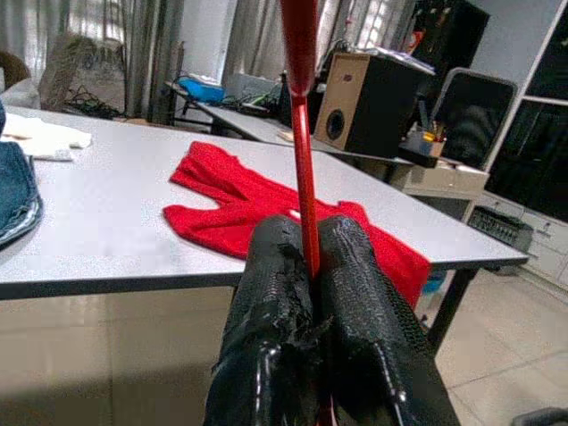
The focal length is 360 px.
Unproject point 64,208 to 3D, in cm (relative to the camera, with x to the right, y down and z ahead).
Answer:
(-23.7, -0.5, 38.9)

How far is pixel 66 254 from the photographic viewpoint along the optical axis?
31.9 centimetres

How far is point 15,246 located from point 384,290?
34.9 centimetres

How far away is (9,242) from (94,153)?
0.32m

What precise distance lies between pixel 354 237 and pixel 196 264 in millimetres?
294

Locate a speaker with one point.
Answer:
[368, 97]

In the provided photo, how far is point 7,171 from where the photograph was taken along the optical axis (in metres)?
0.40

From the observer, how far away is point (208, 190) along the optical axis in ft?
1.78

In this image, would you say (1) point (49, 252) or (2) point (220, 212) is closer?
(1) point (49, 252)

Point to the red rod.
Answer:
(301, 132)

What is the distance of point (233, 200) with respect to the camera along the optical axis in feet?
1.71

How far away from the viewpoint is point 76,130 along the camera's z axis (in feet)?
2.10

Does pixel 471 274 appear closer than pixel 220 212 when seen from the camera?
No

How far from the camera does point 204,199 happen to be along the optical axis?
0.52 meters

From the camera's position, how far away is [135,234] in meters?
0.38

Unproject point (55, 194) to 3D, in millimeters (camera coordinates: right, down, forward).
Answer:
(-264, -22, 415)

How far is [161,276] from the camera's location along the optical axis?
32.5 cm

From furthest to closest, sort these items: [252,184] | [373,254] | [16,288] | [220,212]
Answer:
[252,184], [220,212], [16,288], [373,254]

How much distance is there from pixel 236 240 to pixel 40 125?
1.510ft
